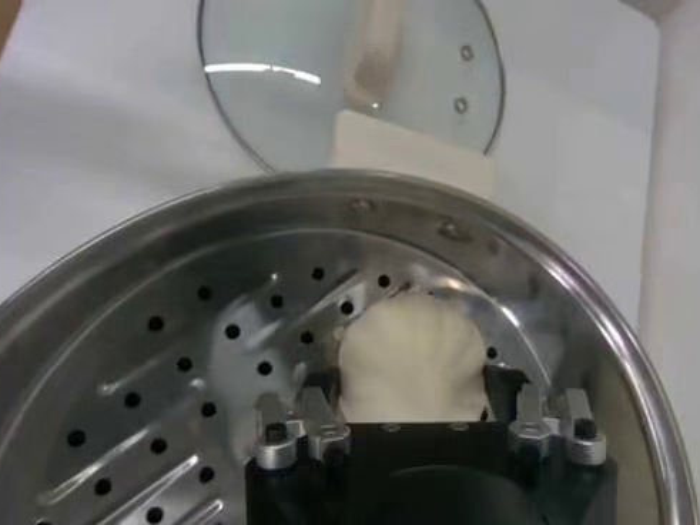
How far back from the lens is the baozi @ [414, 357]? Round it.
About 8 inches.
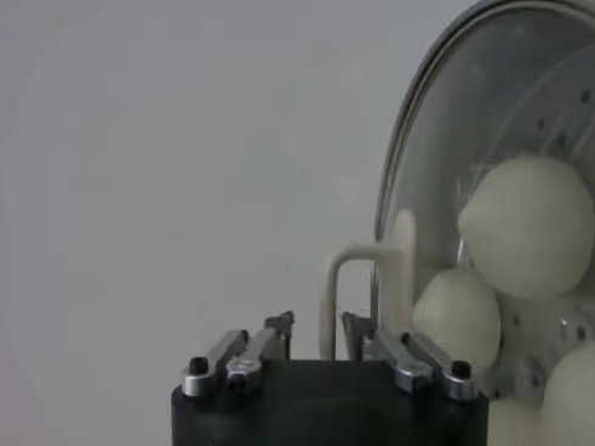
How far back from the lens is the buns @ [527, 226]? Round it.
About 8 inches.
